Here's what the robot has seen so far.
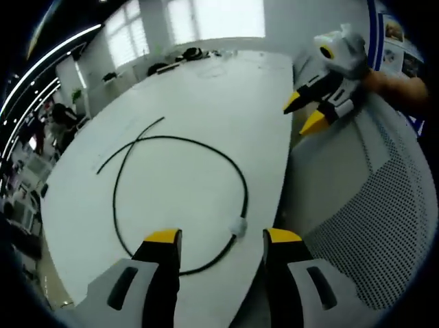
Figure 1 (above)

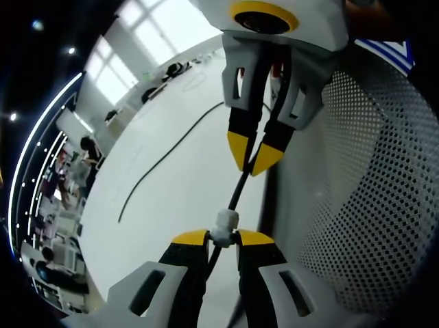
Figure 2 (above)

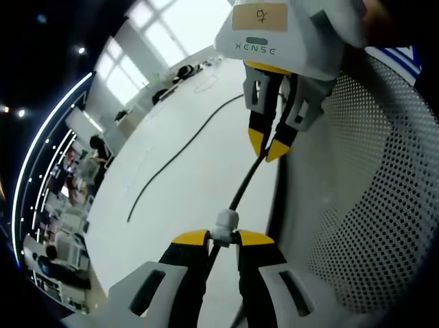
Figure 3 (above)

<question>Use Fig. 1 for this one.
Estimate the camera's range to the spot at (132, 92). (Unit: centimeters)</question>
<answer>About 78.5 centimeters from the camera.</answer>
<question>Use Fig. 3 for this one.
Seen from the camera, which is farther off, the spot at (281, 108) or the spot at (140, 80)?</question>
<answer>It's the spot at (140, 80).</answer>
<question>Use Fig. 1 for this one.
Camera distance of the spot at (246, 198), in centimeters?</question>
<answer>Roughly 25.9 centimeters from the viewpoint.</answer>
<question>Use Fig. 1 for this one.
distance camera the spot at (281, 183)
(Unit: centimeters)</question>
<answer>Looks like 27.4 centimeters.</answer>
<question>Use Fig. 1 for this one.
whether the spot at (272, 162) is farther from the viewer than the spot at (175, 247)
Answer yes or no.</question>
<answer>yes</answer>
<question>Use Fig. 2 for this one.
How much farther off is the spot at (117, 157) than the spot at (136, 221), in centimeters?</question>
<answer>By about 37.1 centimeters.</answer>
